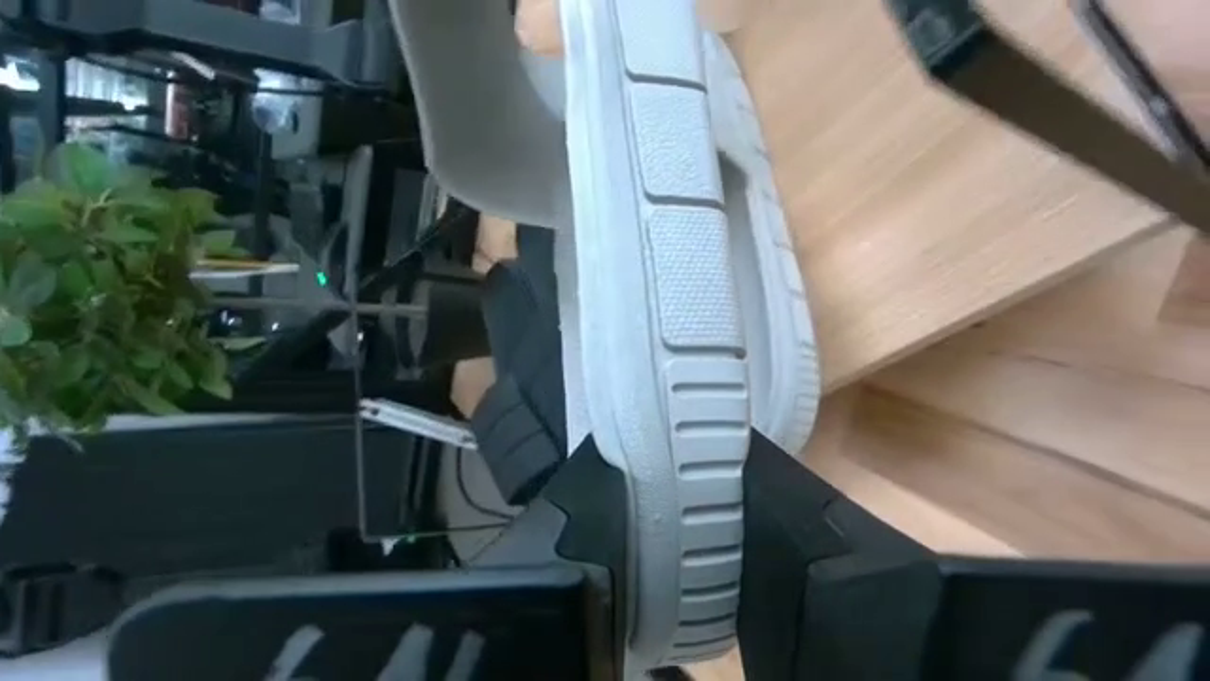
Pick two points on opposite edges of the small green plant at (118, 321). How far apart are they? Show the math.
Physical size ≈ 19.1 cm
Edges: (118, 165), (118, 413)
Size in pixels = 413 - 165 = 248 px
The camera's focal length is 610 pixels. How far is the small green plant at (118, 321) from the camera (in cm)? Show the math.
Distance = focal length * physical size / size in pixels = 610 * 19.1 / 248 = 47.0 cm
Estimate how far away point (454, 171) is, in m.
0.168
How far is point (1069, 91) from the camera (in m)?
0.110
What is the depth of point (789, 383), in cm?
24.9
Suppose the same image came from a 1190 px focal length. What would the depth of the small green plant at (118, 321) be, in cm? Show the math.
Distance = focal length * physical size / size in pixels = 1190 * 19.1 / 248 = 91.6 cm
